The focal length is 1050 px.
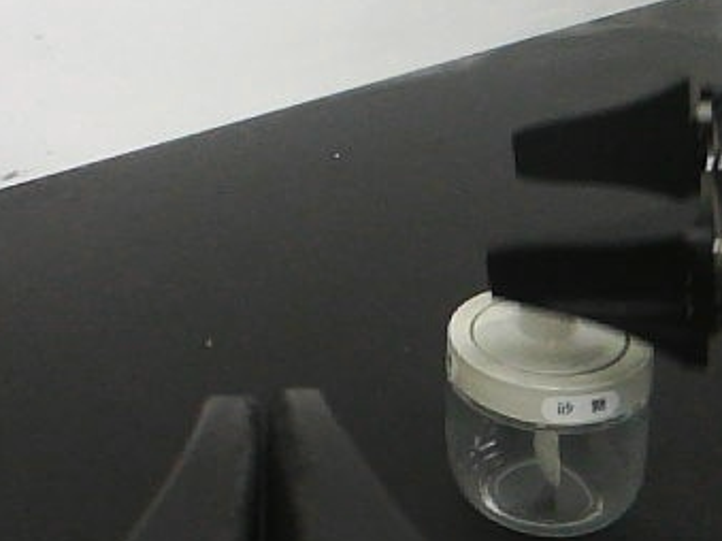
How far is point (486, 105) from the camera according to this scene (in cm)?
91.6

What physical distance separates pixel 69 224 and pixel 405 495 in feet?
1.218

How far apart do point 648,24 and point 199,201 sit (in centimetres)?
58.2

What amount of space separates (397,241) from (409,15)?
1.219 feet

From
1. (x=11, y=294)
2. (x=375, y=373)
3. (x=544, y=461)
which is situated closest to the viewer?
(x=544, y=461)

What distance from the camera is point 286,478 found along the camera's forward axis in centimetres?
9.9

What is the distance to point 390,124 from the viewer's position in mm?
882

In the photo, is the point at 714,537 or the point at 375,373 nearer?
the point at 714,537

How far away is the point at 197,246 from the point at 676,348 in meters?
0.395

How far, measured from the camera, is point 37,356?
1.908 ft

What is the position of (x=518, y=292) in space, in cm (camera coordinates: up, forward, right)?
(-0.8, 38.5, 5.6)

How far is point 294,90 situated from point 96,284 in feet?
1.141

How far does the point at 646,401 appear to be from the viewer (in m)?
0.418

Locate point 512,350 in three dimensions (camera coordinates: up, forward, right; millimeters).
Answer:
(-31, 417, 58)

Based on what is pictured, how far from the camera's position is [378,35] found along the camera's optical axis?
973mm

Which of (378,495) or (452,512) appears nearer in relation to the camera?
(378,495)

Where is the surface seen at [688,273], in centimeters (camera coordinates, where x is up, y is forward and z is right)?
(-0.1, 35.7, 10.6)

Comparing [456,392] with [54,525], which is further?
[54,525]

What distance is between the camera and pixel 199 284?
2.133 ft

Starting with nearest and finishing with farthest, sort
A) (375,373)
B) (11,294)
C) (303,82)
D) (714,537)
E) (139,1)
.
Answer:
1. (714,537)
2. (375,373)
3. (11,294)
4. (139,1)
5. (303,82)

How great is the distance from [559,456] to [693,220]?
106mm

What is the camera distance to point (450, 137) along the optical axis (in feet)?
2.795

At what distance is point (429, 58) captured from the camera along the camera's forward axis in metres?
1.022
